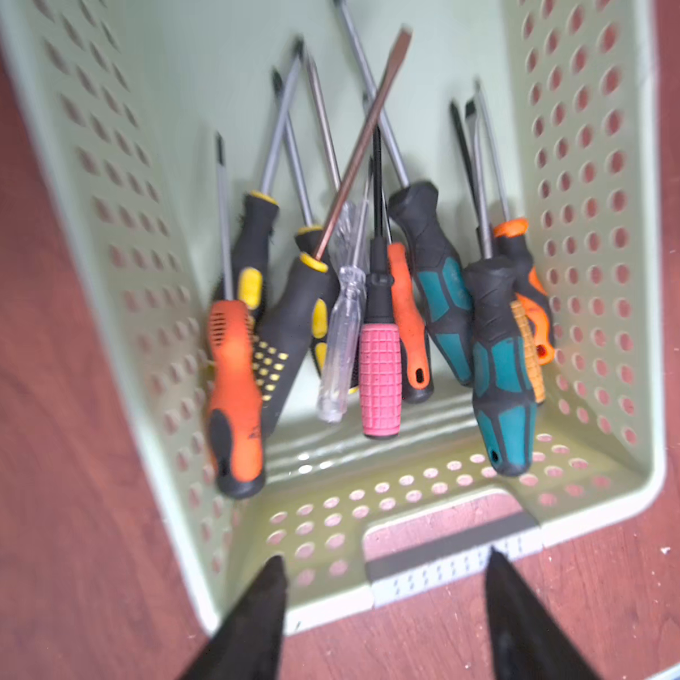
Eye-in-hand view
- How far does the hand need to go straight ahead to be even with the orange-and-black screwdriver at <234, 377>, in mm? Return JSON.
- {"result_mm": 88}
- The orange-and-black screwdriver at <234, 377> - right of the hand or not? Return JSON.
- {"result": false}
